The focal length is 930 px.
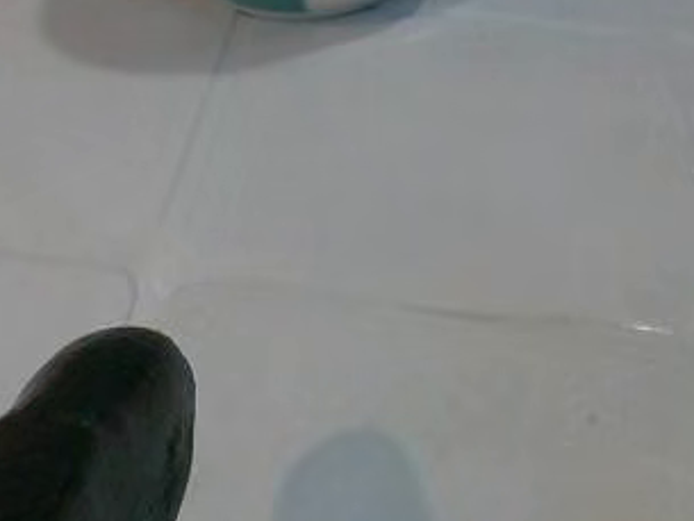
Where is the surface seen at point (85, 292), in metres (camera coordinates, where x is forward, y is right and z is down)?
(0.175, -0.048, 0.006)

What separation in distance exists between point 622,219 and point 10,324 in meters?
0.12

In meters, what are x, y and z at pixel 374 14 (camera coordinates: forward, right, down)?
(0.250, 0.008, -0.064)

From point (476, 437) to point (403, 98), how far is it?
0.330 ft

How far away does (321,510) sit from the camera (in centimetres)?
13.8

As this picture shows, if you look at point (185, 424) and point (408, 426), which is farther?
point (408, 426)

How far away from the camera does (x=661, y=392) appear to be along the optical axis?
6.00 inches

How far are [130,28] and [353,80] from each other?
6.3 cm

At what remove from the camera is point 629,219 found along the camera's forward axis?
186 millimetres

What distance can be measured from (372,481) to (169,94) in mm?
120

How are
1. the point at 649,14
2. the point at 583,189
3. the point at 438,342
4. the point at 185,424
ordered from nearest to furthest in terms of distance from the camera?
the point at 185,424 < the point at 438,342 < the point at 583,189 < the point at 649,14

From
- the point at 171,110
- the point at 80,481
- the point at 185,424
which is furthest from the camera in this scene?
the point at 171,110

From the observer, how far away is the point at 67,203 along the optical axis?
0.638 feet

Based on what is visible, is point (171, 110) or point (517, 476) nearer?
point (517, 476)

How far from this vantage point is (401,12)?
25.2cm

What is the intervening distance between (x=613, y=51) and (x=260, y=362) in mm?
134

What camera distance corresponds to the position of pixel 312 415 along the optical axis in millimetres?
151

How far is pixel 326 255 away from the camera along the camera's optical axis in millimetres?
180

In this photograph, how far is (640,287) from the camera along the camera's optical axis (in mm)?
171

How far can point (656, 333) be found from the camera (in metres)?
0.16

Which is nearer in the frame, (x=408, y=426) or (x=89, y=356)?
(x=89, y=356)

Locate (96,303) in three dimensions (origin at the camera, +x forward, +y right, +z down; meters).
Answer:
(0.172, -0.045, 0.008)

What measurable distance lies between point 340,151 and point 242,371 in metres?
0.07
